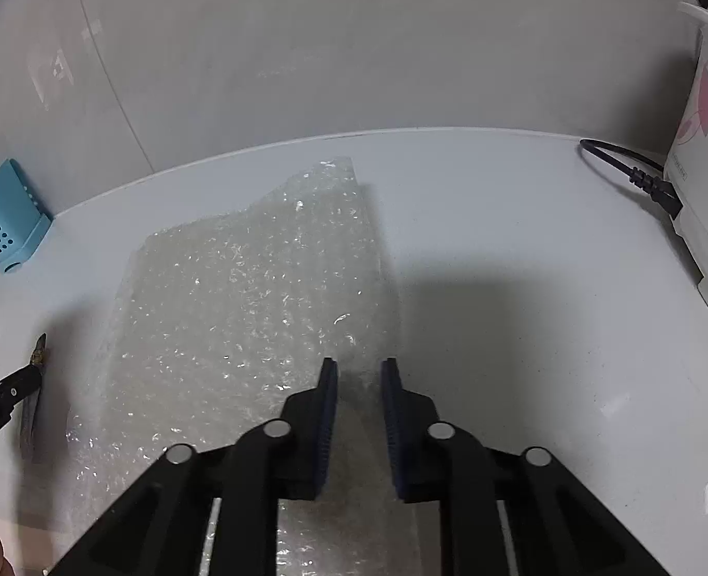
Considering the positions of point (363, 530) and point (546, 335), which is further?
point (546, 335)

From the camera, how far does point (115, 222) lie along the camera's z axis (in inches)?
9.53

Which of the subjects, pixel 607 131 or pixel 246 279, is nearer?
pixel 246 279

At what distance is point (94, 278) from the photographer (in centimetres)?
20.1

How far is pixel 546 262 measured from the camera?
15.5cm

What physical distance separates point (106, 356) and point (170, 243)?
0.308 feet

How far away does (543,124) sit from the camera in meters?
0.23

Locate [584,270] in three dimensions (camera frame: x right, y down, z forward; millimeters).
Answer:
(132, -11, 148)

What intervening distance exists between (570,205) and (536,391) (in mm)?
139

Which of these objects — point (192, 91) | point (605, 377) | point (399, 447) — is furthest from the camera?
point (192, 91)

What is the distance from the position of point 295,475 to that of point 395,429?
30 millimetres

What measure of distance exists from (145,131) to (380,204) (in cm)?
24.5

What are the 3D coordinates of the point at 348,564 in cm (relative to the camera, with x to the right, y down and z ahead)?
(-0.3, 10.3, 8.6)

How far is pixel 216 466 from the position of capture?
0.07 metres

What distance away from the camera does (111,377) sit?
146 mm

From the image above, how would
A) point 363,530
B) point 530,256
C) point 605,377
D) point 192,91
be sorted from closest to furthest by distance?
point 363,530, point 605,377, point 530,256, point 192,91

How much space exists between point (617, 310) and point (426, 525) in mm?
146

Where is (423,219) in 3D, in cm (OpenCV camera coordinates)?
(4.1, -4.1, 18.4)

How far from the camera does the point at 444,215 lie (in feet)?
0.60

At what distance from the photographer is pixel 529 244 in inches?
6.45

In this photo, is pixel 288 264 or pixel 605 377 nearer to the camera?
pixel 605 377

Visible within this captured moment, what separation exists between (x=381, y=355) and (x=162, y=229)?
19.7 centimetres

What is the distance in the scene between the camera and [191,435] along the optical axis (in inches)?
4.85
